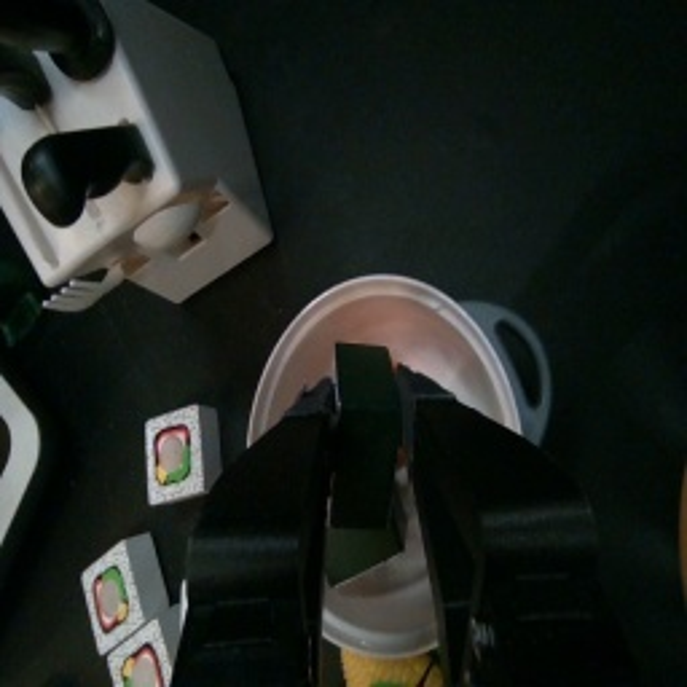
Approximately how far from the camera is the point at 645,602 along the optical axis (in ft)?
0.57

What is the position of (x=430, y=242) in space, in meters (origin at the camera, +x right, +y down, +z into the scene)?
(0.046, -0.040, 0.220)

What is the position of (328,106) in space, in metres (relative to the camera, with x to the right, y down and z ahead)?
(-0.008, -0.107, 0.250)

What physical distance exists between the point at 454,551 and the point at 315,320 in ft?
0.34

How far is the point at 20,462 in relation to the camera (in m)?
0.26

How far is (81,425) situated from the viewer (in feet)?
0.91

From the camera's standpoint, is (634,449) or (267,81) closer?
(634,449)

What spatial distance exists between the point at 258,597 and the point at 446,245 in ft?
0.58

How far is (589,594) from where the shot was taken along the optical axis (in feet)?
0.23

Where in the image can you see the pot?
(406, 363)

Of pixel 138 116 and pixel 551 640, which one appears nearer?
pixel 551 640

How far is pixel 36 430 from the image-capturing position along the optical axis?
10.10 inches

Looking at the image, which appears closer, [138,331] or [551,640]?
[551,640]

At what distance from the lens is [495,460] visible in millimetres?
86

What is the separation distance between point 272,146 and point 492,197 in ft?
0.43

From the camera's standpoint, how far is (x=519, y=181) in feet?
0.69

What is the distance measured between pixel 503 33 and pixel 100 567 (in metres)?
0.31

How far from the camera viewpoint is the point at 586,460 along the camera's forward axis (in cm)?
18.7
